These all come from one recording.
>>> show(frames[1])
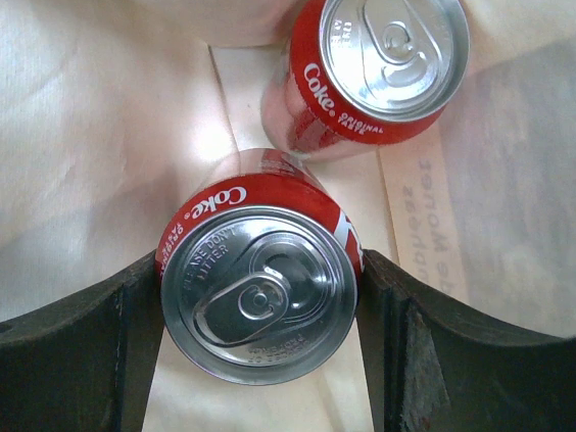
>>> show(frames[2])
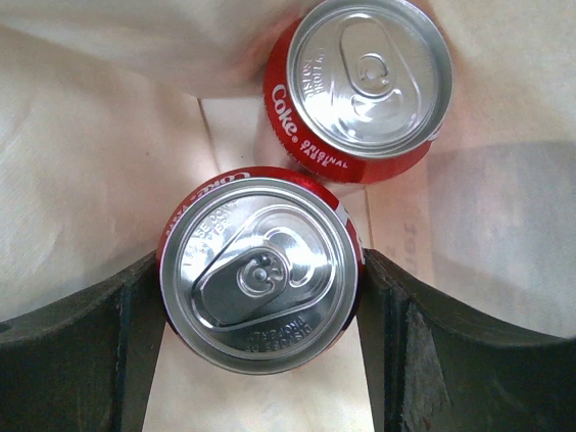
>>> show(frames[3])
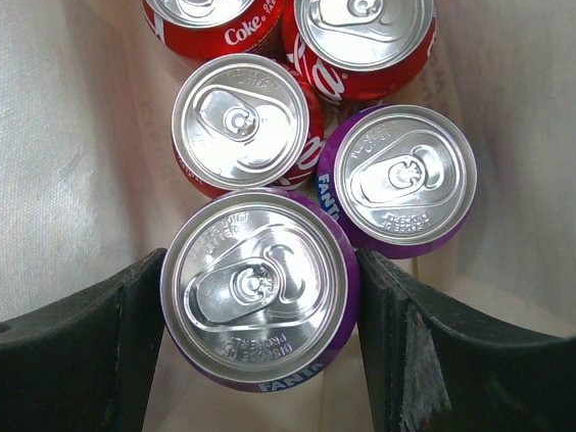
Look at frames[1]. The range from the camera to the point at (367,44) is 0.131 metres.
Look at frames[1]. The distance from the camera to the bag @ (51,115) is 0.217 metres.
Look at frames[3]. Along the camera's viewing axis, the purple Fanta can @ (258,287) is 0.117 metres out.
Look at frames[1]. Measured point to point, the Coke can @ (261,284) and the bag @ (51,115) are 0.179 metres apart.
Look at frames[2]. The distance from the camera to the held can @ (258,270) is 0.112 metres.
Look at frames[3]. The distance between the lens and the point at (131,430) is 0.109 metres.
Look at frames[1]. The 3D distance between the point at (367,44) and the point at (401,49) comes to 0.012 metres.
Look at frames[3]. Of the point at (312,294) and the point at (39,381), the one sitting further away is the point at (312,294).
